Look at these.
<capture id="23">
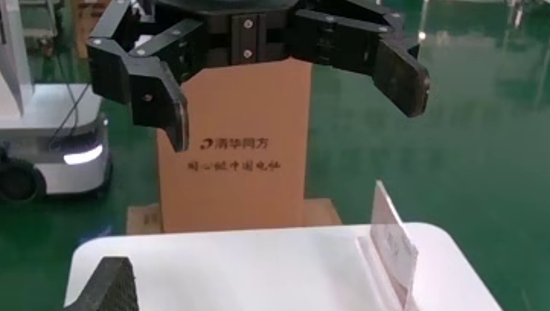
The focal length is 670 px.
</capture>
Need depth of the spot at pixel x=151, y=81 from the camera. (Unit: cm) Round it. 27 cm
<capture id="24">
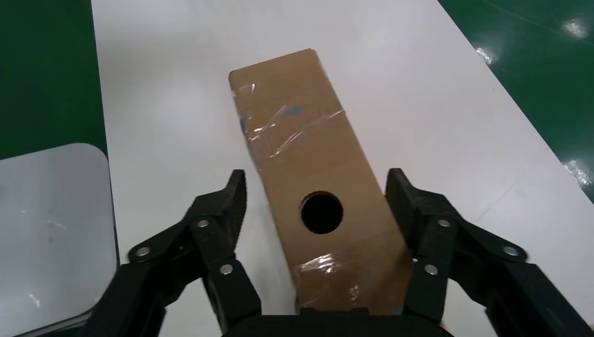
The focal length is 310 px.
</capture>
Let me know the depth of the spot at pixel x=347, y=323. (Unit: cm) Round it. 7 cm
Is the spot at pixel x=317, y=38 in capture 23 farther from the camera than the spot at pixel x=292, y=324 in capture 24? yes
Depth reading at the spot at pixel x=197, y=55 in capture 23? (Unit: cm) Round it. 32 cm
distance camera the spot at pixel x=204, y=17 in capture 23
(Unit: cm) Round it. 32 cm
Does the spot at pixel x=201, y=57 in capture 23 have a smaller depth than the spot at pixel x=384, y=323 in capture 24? no
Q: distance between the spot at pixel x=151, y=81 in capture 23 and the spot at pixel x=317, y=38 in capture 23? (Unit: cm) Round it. 9 cm
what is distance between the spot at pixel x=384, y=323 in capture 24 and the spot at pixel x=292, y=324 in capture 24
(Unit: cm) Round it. 2 cm
